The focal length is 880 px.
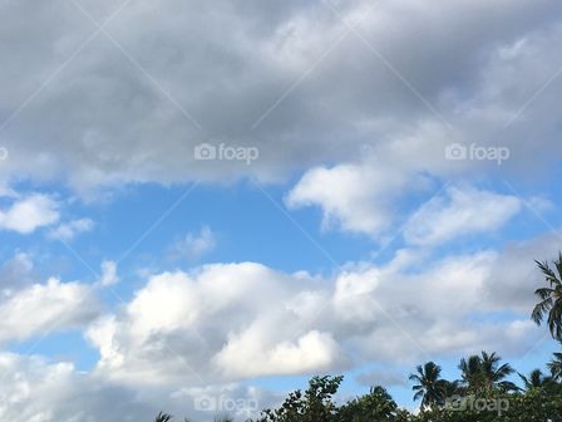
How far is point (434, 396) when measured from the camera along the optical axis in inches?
2871

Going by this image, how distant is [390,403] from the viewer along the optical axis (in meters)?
42.9

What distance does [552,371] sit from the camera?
50682mm

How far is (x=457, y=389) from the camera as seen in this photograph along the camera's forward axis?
218 feet
